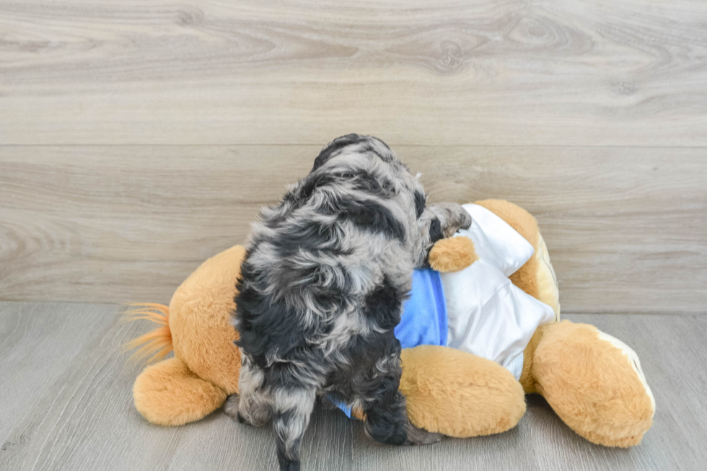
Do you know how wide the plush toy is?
19.0 cm
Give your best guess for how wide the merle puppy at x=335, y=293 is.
11.7 cm
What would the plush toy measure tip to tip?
42.1 cm
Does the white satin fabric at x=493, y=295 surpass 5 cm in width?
yes
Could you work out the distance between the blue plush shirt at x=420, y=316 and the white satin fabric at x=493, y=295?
6.5 cm
